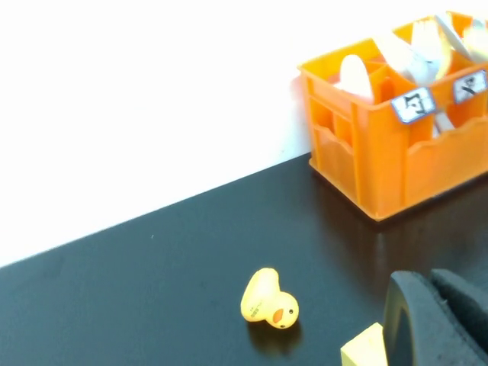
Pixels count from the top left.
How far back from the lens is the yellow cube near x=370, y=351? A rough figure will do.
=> 32 centimetres
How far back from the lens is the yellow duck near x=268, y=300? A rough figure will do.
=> 38 centimetres
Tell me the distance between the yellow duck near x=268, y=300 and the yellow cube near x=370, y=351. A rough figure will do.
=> 9 centimetres
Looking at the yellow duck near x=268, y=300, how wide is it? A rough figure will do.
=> 5 centimetres
